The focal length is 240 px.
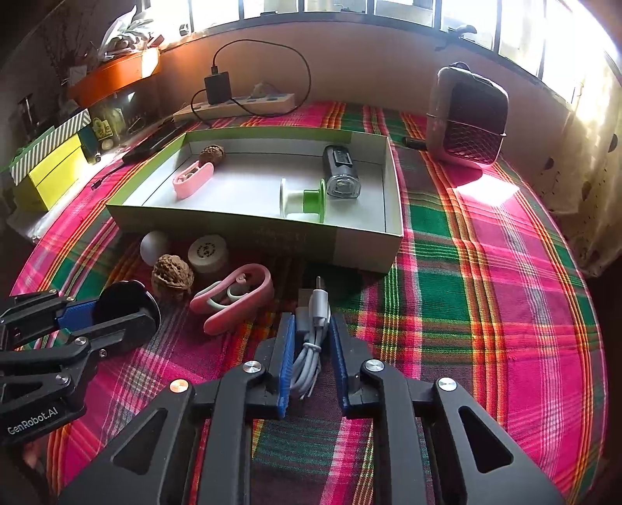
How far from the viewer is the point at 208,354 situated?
11.7 cm

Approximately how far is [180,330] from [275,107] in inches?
15.34

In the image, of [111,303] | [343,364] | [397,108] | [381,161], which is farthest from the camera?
[397,108]

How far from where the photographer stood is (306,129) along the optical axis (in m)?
0.219

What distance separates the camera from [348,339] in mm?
94

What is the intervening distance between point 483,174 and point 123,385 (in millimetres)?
438

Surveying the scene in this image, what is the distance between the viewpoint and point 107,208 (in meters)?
0.154

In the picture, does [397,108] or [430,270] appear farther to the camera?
[397,108]

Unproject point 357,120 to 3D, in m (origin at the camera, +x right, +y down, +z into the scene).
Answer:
(0.081, -0.235, 0.346)

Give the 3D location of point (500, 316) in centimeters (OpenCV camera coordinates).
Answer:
(13.5, 3.9, 12.5)

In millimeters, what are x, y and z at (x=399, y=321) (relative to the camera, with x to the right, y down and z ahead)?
(52, 35, 129)

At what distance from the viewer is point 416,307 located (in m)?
0.134

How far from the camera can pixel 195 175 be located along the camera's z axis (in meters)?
0.201

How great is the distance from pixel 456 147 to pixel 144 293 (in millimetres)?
338

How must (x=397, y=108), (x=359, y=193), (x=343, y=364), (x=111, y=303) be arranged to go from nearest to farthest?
(x=343, y=364) < (x=111, y=303) < (x=359, y=193) < (x=397, y=108)

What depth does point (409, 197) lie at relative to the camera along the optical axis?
0.667ft

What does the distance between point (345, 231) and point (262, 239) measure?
2.05 inches

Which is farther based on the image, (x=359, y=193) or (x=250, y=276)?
(x=359, y=193)

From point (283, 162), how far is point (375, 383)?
223 mm

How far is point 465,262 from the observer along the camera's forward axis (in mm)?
155

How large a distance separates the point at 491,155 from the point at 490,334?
9.77 inches

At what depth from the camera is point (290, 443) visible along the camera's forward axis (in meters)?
0.089

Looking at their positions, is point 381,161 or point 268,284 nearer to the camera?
point 268,284
